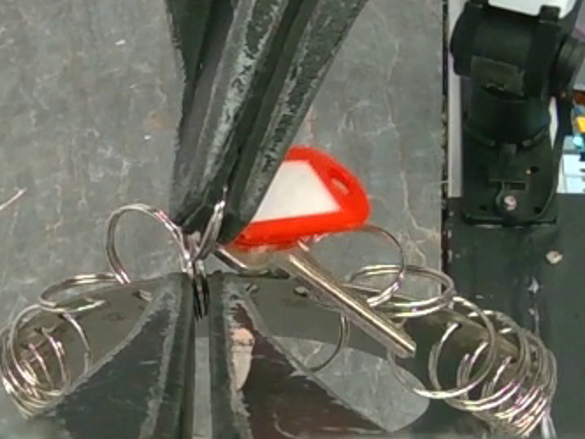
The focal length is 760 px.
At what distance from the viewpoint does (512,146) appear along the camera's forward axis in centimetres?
62.6

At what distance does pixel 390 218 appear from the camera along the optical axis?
24.54 inches

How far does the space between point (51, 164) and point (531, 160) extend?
0.418 meters

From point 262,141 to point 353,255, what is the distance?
1.602ft

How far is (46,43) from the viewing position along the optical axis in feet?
2.597

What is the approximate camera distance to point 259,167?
121 mm

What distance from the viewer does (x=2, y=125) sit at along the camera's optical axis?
28.56 inches

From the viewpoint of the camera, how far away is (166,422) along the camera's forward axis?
0.267 feet

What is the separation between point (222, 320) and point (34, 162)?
62.6 cm

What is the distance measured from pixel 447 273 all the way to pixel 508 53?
16.9 centimetres

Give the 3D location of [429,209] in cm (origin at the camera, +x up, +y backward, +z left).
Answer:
(0.8, -62.5, -10.7)

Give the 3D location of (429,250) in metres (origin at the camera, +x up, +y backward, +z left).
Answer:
(-0.023, -0.603, -0.103)

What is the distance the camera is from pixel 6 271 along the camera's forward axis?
62.3cm

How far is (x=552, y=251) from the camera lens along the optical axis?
0.588 metres

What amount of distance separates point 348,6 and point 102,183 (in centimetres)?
58.4

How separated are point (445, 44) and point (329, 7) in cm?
65.2

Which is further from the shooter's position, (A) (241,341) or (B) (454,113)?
(B) (454,113)

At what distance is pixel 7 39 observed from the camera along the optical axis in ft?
2.636

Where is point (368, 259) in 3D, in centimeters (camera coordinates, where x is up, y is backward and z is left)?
(-3.0, -60.2, -5.6)
